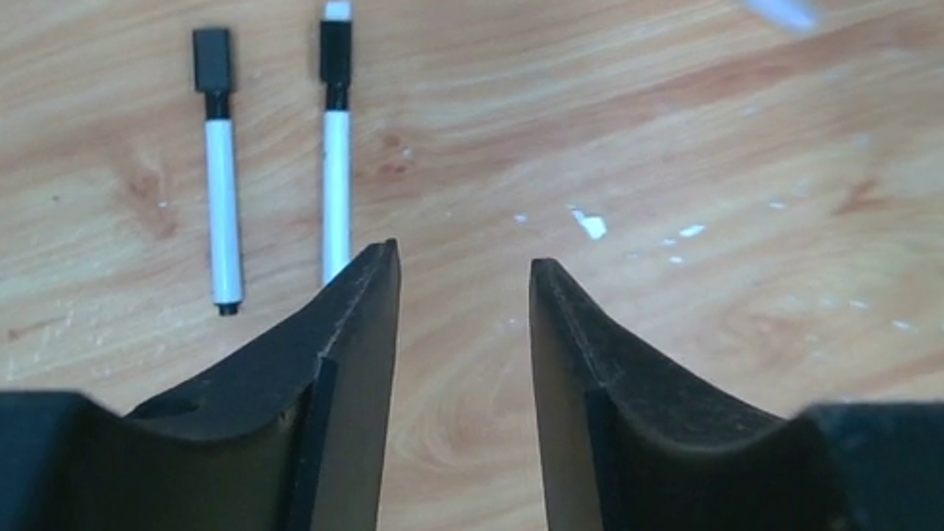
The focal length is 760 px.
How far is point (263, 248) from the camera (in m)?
0.283
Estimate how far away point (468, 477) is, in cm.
29.0
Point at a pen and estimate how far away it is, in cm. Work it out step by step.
Pixel: (213, 43)
Opposite edges: (211, 30), (224, 313)
Span in the image = sqrt((224 - 211)**2 + (313 - 30)**2) = 283 px
Actual span ~ 10.2 cm
Distance from the camera = focal length * actual span / span in the image = 760 * 10.2 / 283 = 27.4 cm
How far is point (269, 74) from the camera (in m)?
0.284
